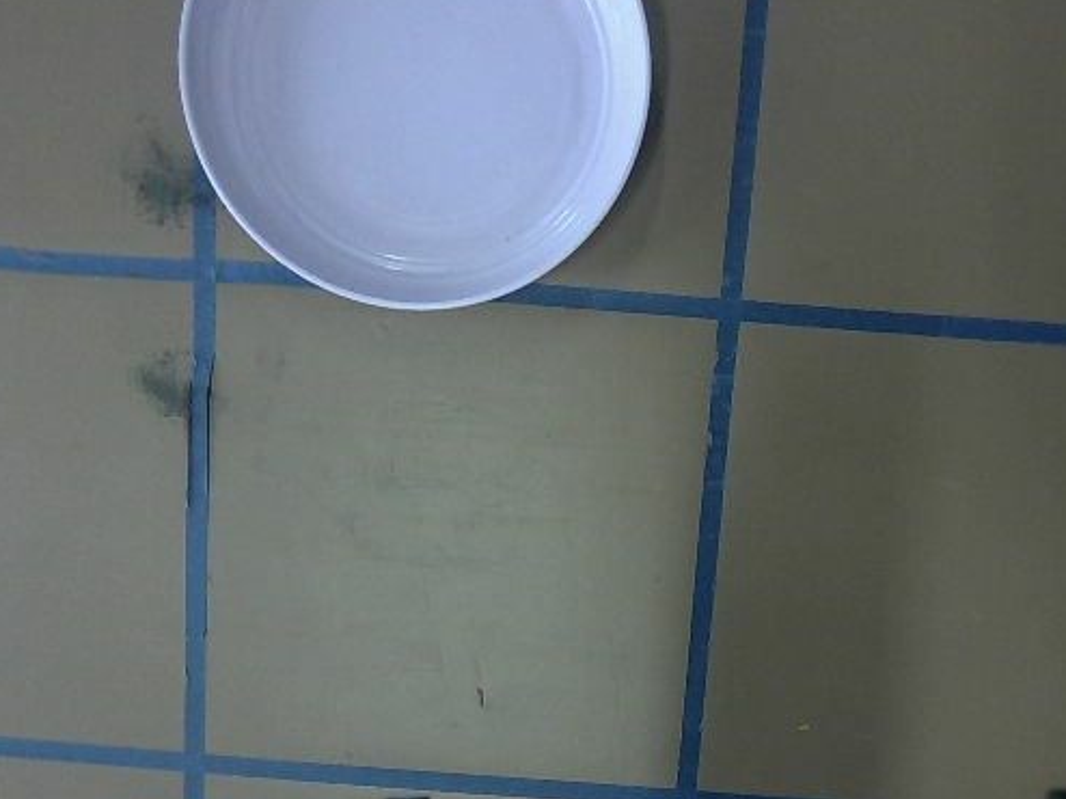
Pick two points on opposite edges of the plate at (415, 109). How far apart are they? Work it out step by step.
Physical size ≈ 19.2 cm
Edge pixels: (188, 123), (644, 123)
Size in pixels = 644 - 188 = 456 px
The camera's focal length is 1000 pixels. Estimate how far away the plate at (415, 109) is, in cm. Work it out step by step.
Depth = focal length × physical size / size in pixels = 1000 × 19.2 / 456 = 42.1 cm
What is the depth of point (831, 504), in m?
0.468
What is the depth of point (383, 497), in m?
0.468
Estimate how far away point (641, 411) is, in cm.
46.2
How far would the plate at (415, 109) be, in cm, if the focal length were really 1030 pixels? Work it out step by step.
Depth = focal length × physical size / size in pixels = 1030 × 19.2 / 456 = 43.4 cm
